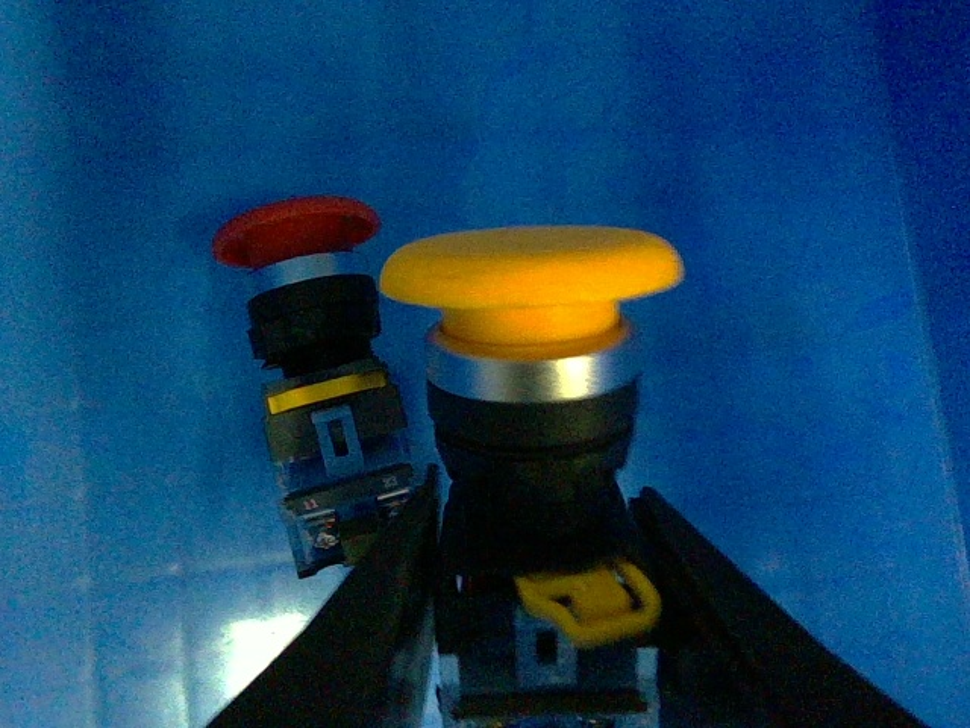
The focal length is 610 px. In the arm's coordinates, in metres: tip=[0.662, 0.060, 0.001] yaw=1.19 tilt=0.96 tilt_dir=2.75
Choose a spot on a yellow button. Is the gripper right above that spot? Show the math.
Yellow button: at (531, 349)
Where the gripper would land: (533, 506)
Offset right in the image: about -0.003 m
Offset up in the image: about 0.014 m
Image right, in the arm's axes = (cos(yaw), sin(yaw)) = (cos(1.19), sin(1.19)) = (0.372, 0.928)
Image up, in the arm's axes = (-sin(yaw), cos(yaw)) = (-0.928, 0.372)
Move = offset right * image right + offset up * image up = -0.003 * (0.372, 0.928) + 0.014 * (-0.928, 0.372) = (-0.014, 0.002) m
Target = tip + move = (0.662, 0.060) + (-0.014, 0.002) = (0.648, 0.062) m
Length of the move = sqrt((-0.014)^2 + 0.002^2) = 0.014 m
Lined up (within 0.02 m)? 0.014 < 0.02, so yes
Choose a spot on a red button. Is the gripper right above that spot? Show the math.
Red button: at (311, 325)
Where the gripper would land: (533, 506)
Offset right in the image: about -0.047 m
Offset up in the image: about 0.046 m
Image right, in the arm's axes = (cos(yaw), sin(yaw)) = (cos(1.19), sin(1.19)) = (0.372, 0.928)
Image up, in the arm's axes = (-sin(yaw), cos(yaw)) = (-0.928, 0.372)
Move = offset right * image right + offset up * image up = -0.047 * (0.372, 0.928) + 0.046 * (-0.928, 0.372) = (-0.060, -0.027) m
Target = tip + move = (0.662, 0.060) + (-0.060, -0.027) = (0.602, 0.033) m
Length of the move = sqrt((-0.060)^2 + (-0.027)^2) = 0.066 m
Lined up (within 0.02 m)? 0.066 >= 0.02, so no
